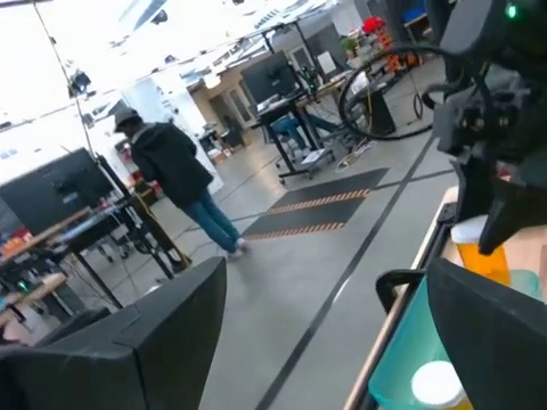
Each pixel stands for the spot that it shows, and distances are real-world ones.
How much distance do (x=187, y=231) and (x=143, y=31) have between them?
9.164 feet

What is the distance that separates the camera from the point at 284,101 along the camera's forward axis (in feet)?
13.707

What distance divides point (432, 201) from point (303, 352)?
1.391 metres

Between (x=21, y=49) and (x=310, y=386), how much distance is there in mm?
4814

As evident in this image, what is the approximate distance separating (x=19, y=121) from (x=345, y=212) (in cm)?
402.5

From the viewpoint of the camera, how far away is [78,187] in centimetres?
280.6

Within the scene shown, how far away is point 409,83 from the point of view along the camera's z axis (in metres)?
5.374

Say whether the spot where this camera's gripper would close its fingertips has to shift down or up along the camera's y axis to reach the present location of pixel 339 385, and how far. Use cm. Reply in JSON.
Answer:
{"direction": "down", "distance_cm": 74.5}

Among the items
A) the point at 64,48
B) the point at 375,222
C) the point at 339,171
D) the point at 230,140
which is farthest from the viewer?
the point at 230,140

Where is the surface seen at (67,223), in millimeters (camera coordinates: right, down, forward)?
(-1517, 140, 2800)

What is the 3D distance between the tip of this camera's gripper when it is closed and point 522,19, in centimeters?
28.9

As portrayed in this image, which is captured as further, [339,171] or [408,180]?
[339,171]

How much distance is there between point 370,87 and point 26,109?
411.6 cm

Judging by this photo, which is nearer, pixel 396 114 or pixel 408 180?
pixel 408 180

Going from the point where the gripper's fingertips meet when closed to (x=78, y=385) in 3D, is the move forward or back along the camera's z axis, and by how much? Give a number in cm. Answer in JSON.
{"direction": "back", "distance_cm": 6.3}

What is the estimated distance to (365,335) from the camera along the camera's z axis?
5.612 ft

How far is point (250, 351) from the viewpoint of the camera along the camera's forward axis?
208.4cm

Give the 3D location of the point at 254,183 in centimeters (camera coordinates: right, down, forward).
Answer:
(-26.7, -30.9, 548.1)

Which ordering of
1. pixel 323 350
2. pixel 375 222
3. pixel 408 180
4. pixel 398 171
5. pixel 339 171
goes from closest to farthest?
pixel 323 350
pixel 375 222
pixel 408 180
pixel 398 171
pixel 339 171

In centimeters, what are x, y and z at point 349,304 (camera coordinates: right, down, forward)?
(41.6, 54.4, 198.8)

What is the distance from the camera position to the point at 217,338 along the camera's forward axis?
97 millimetres

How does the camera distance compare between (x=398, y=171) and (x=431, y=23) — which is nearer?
(x=431, y=23)

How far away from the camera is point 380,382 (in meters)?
0.361

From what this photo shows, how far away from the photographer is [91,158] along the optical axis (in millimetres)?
2876

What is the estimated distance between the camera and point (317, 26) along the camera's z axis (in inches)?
206.44

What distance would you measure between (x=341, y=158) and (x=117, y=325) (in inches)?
180.68

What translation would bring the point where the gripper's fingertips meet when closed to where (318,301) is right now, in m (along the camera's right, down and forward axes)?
(0.252, 0.548, 2.053)
